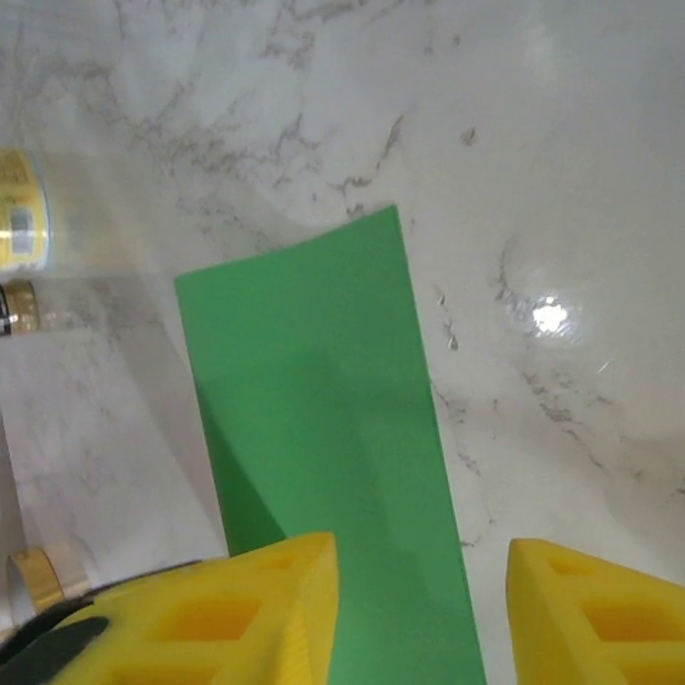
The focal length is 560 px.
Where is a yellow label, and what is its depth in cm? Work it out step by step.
Pixel: (7, 224)
Endpoints: (7, 150), (7, 270)
Span in pixels = 270 - 150 = 120 px
Physical span ~ 6.9 cm
Distance from the camera = focal length * physical span / span in pixels = 560 * 6.9 / 120 = 32.2 cm
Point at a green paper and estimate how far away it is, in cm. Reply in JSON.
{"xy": [304, 336], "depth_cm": 16.7}
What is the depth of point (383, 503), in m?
0.15
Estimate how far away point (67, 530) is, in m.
0.42
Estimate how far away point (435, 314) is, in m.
0.13
